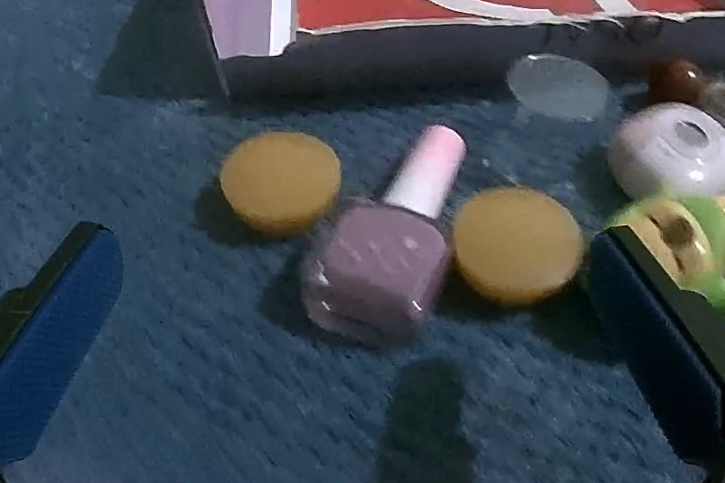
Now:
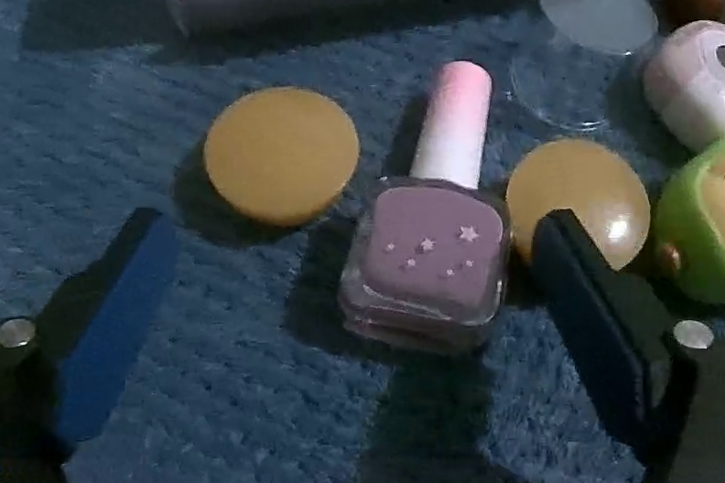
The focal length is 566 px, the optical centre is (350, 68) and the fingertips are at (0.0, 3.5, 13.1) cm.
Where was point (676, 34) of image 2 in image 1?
[642, 112]
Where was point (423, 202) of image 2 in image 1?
[378, 218]
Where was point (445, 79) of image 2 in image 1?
[422, 137]
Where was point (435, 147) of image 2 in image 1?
[401, 185]
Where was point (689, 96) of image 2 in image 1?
[642, 161]
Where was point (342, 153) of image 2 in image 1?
[326, 182]
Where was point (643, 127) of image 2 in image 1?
[603, 192]
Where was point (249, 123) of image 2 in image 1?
[257, 157]
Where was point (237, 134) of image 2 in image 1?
[247, 163]
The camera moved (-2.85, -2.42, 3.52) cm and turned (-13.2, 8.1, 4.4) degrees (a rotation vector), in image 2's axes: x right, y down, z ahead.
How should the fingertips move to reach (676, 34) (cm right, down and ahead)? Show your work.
In image 1: (642, 112)
Lens distortion: too large to triangulate
Depth ≈ 16.2 cm
Right of the camera ≈ 10.6 cm
Down from the camera ≈ -1.1 cm
From the fingertips = (right, down, depth) − fingertips = (10.6, -1.1, 16.2) − (0.0, 3.5, 13.1) = (10.6, -4.6, 3.1) cm
Between the fingers? no
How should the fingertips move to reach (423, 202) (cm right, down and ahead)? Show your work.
In image 1: (378, 218)
Lens distortion: small
Corrected for the turn = (378, 218) rotated by (13.2, -8.1, -4.4) degrees = (304, 85)
Parallax in x = 304 − 423 = -119 px
Pixels from centre = 304 − 350 = -46 px
Depth = (focal length × move right − pixels from centre × move ahead) / parallax = (566 × (-2.85) − (-46) × 3.52) / (-119) = (-1613.1 − (-161.92)) / (-119) = -1451.18 / (-119) = 12.2 cm
Right of the camera = (x − centre x) × depth / focal length = (423 − 350) × 12.2 / 566 = 1.6 cm
Down from the camera = (y − centre y) × depth / focal length = (202 − 68) × 12.2 / 566 = 2.9 cm
From the fingertips = (right, down, depth) − fingertips = (1.6, 2.9, 12.2) − (0.0, 3.5, 13.1) = (1.6, -0.6, -0.9) cm
Between the fingers? yes
